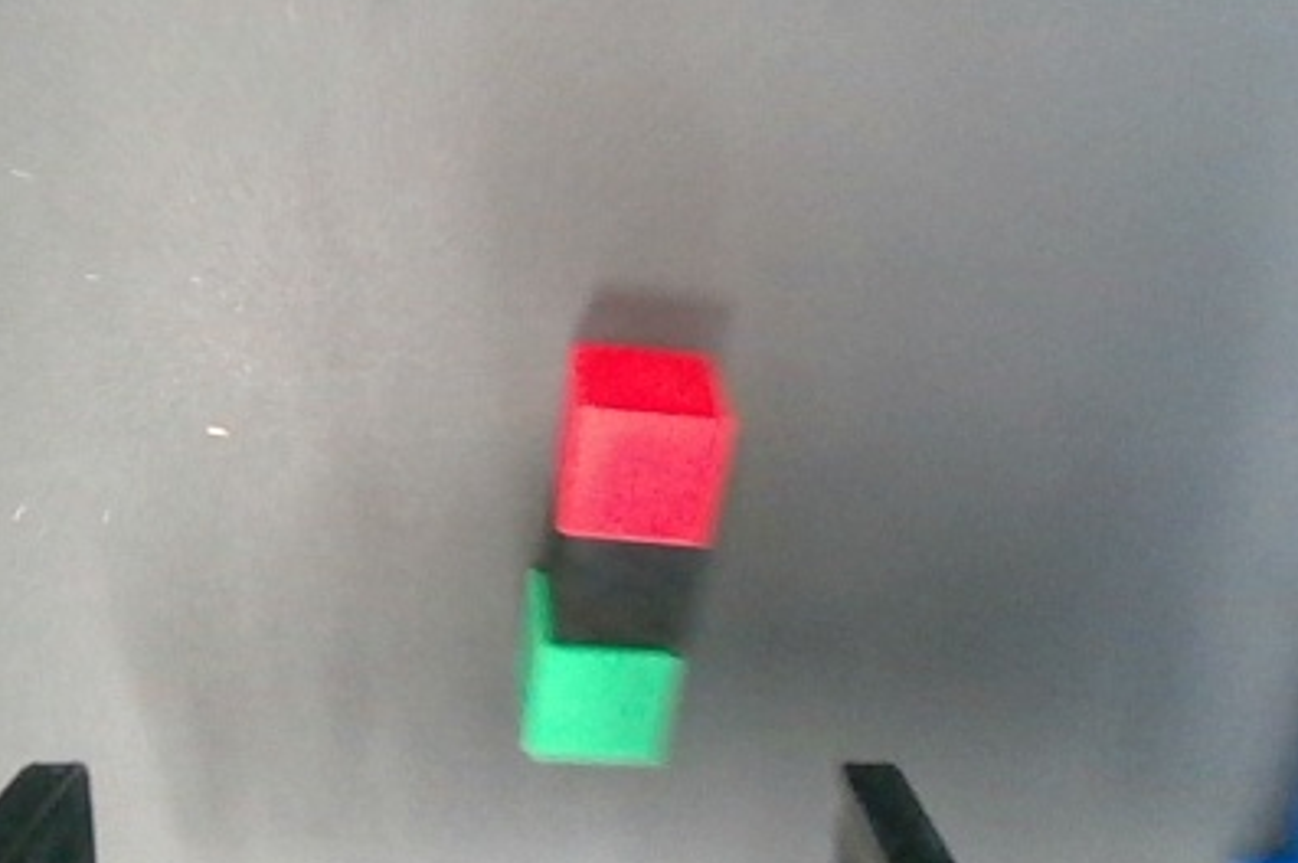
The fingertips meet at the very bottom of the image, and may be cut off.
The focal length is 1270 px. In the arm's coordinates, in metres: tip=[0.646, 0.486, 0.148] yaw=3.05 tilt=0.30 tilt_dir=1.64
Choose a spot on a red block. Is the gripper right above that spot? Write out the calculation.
Red block: pixel (649, 416)
Where the gripper would land: (437, 344)
Offset right in the image ≈ 0.046 m
Offset up in the image ≈ -0.003 m
Image right, in the arm's axes = (cos(yaw), sin(yaw)) = (cos(3.05), sin(3.05)) = (-0.996, 0.091)
Image up, in the arm's axes = (-sin(yaw), cos(yaw)) = (-0.091, -0.996)
Move = offset right * image right + offset up * image up = 0.046 * (-0.996, 0.091) + (-0.003) * (-0.091, -0.996) = (-0.046, 0.007) m
New position = tip + move = (0.646, 0.486) + (-0.046, 0.007) = (0.600, 0.493) m
Length of the move = sqrt((-0.046)^2 + 0.007^2) = 0.047 m
Lined up (within 0.02 m)? 0.047 >= 0.02, so no
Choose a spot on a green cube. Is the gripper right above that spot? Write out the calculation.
Green cube: pixel (603, 701)
Where the gripper would land: (437, 344)
Offset right in the image ≈ 0.039 m
Offset up in the image ≈ -0.082 m
Image right, in the arm's axes = (cos(yaw), sin(yaw)) = (cos(3.05), sin(3.05)) = (-0.996, 0.091)
Image up, in the arm's axes = (-sin(yaw), cos(yaw)) = (-0.091, -0.996)
Move = offset right * image right + offset up * image up = 0.039 * (-0.996, 0.091) + (-0.082) * (-0.091, -0.996) = (-0.031, 0.085) m
New position = tip + move = (0.646, 0.486) + (-0.031, 0.085) = (0.615, 0.571) m
Length of the move = sqrt((-0.031)^2 + 0.085^2) = 0.090 m
Lined up (within 0.02 m)? 0.090 >= 0.02, so no
